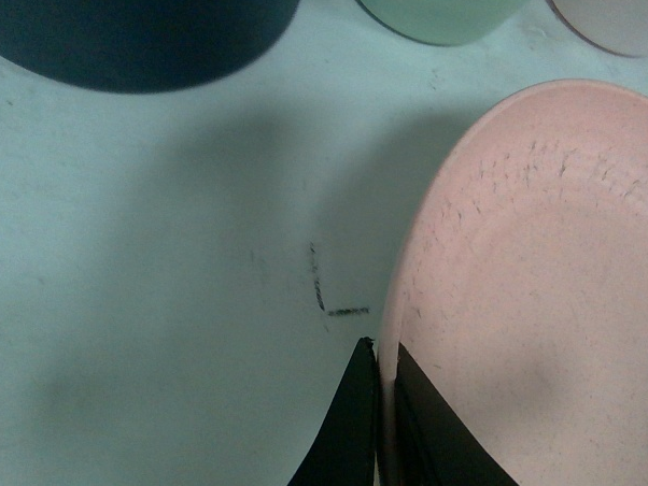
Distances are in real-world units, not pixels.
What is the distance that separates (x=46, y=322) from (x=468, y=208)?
5.73 inches

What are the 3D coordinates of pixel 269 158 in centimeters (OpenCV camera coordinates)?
(-2.3, -3.6, 18.6)

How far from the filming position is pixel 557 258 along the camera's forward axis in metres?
0.157

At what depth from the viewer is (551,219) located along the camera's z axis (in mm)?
161

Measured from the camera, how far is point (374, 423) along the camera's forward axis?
0.238ft

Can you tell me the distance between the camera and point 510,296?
14.5 centimetres

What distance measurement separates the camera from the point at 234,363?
0.494 feet

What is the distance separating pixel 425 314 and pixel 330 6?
17.6cm

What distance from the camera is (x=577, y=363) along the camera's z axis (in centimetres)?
14.8

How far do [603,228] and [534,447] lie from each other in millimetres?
92

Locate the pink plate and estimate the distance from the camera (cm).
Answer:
(547, 312), 14.9 cm

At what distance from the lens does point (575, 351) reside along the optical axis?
14.9 centimetres

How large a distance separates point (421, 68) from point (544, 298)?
0.136 metres

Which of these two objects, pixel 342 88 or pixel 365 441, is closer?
pixel 365 441

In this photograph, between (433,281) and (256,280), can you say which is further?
(256,280)

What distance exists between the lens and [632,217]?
175mm

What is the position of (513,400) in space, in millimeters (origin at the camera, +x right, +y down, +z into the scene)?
(61, 51, 135)

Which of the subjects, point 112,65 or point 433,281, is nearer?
point 433,281
